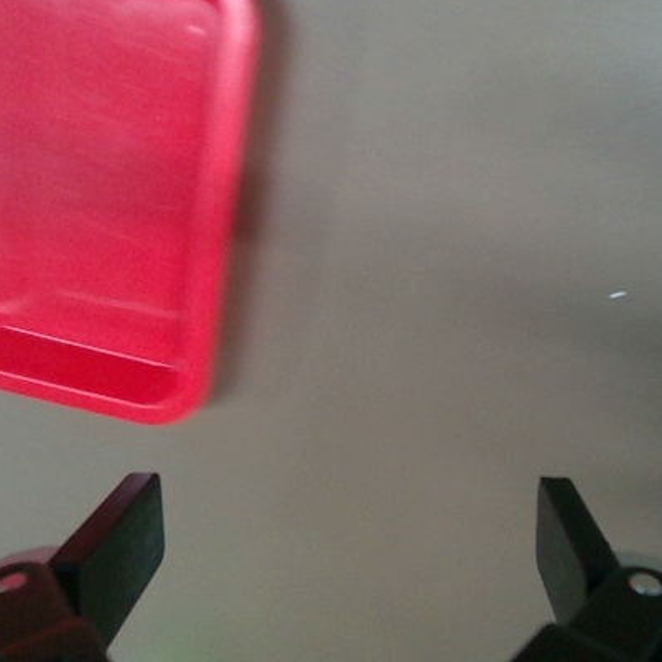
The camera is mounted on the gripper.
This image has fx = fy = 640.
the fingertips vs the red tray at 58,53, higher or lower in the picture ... lower
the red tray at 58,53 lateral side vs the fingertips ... left
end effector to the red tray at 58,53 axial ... 18cm
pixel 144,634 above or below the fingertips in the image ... below
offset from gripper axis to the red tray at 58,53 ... 16cm left, 16cm up
